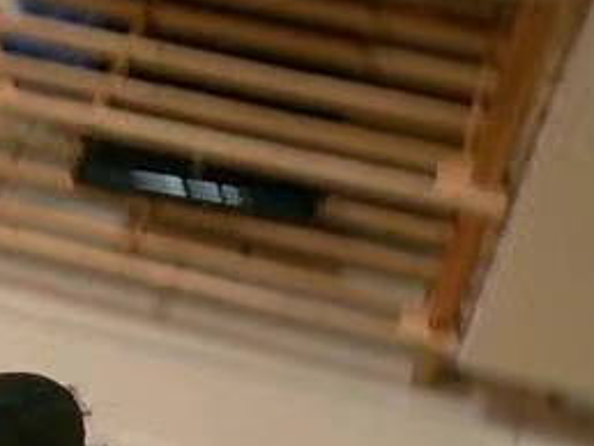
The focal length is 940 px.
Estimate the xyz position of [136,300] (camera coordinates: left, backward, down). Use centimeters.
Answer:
(15.3, -88.8, 7.4)

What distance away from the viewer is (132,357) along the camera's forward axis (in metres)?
0.848

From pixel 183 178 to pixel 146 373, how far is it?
0.180 metres

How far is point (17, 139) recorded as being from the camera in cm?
95.9

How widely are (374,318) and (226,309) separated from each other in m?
0.143

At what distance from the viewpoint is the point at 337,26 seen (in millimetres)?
794

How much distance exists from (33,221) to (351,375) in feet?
1.127

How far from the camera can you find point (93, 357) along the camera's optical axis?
84.7cm

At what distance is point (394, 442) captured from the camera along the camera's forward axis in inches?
31.68

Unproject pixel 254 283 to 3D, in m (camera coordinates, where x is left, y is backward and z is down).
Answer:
(0.040, -0.882, 0.059)

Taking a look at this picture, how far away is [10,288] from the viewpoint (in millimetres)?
892

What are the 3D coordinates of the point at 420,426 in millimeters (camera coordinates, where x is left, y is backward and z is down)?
(-110, -815, 182)

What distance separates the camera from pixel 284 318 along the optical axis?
878 millimetres

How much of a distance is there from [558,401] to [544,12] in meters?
0.447

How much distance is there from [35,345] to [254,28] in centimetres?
34.7

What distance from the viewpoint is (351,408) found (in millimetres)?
825

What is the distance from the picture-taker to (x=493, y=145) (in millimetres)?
590
